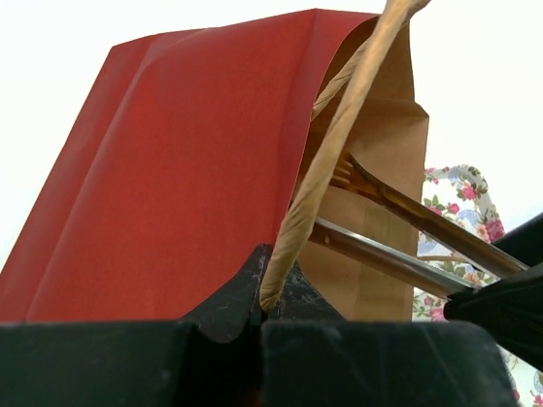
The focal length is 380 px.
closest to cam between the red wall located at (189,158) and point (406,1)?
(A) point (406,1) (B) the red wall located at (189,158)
A
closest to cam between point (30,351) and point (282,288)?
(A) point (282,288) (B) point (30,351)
B
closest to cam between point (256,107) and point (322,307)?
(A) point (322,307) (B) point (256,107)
A
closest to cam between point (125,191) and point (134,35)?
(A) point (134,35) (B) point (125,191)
B
